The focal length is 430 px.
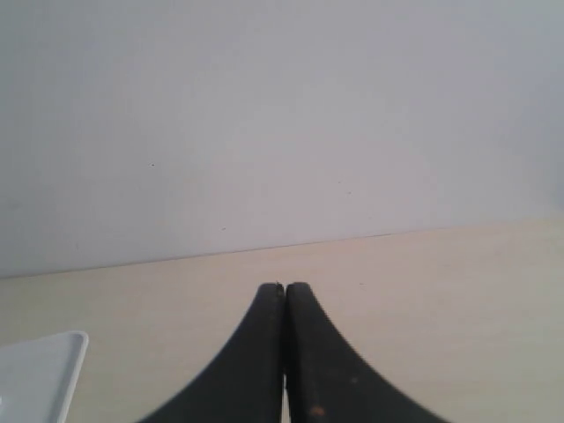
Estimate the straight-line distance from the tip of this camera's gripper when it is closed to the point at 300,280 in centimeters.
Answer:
50.2

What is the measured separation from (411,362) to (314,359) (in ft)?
1.33

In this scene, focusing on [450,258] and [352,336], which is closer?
[352,336]

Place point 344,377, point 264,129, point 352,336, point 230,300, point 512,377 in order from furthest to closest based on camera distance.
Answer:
1. point 264,129
2. point 230,300
3. point 352,336
4. point 512,377
5. point 344,377

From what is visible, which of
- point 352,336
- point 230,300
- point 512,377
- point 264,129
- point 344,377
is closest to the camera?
point 344,377

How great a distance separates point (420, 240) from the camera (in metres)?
0.70

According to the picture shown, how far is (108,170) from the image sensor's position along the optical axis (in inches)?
27.37

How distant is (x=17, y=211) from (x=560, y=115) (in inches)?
34.18

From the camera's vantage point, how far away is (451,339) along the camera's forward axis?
466mm

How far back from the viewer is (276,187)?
0.71 meters

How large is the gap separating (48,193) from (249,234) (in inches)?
13.13

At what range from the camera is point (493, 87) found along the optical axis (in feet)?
2.10

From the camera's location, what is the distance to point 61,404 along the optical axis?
0.41 m

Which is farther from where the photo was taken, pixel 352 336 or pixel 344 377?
pixel 352 336

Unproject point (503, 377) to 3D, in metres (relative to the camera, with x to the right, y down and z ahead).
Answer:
(0.208, 0.170, 0.410)

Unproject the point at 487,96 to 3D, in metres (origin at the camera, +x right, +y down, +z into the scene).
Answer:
(0.304, -0.146, 0.644)

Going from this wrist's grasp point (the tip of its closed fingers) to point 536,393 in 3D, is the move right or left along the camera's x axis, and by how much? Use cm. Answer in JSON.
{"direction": "right", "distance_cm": 22.6}

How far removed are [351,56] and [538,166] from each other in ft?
1.14

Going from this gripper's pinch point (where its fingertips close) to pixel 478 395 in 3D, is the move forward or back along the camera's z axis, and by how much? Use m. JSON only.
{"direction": "forward", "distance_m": 0.273}

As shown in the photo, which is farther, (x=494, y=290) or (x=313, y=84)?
(x=313, y=84)

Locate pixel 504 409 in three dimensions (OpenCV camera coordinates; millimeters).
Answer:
(192, 183, 375)

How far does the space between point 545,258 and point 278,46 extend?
47.7 centimetres

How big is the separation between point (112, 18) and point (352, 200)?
1.460 feet

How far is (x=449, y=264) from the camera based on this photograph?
0.62m

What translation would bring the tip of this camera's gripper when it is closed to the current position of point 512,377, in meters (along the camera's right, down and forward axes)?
(0.215, 0.136, 0.289)

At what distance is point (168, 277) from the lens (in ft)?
2.17

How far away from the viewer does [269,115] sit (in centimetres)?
65.8
